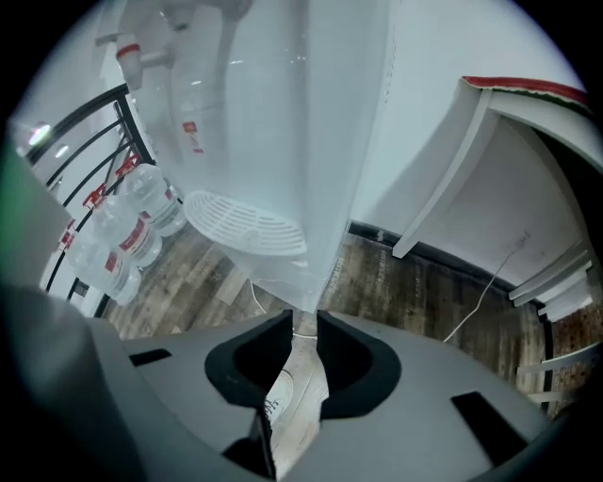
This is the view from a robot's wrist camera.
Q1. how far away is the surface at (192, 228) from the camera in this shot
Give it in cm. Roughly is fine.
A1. Roughly 77 cm.

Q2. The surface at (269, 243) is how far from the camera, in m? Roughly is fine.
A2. Maybe 0.15 m.

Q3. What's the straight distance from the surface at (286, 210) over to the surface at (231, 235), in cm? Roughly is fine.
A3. Roughly 7 cm in a straight line.

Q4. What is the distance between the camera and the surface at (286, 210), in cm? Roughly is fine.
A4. Looks like 15 cm.

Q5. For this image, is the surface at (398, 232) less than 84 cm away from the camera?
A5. yes

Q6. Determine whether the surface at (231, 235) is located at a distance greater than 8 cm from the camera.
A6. yes

